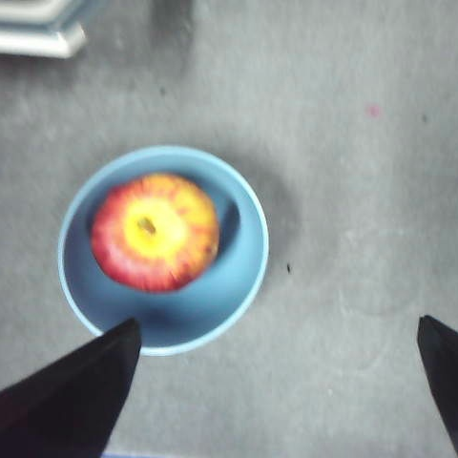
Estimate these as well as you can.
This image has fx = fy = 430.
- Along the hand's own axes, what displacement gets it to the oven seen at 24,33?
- 13.6 centimetres to the left, 8.5 centimetres up and 14.6 centimetres forward
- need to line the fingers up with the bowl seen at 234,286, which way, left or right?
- left
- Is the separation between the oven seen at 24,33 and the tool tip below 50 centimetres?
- yes
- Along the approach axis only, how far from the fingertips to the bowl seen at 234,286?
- ~13.1 centimetres
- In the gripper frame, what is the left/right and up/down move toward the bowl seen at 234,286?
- 2.9 centimetres to the left and 5.8 centimetres down
